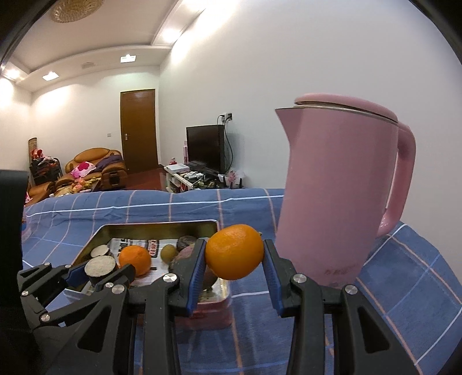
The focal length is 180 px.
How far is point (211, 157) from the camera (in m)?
1.649
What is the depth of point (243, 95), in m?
1.323
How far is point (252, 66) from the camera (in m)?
1.141
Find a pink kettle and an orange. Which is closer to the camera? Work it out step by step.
Pink kettle: at (341, 190), depth ≈ 13.3 cm
Orange: at (234, 251), depth ≈ 10.0 cm
Compare the depths: 10.0 < 13.3
Closer to the camera: orange
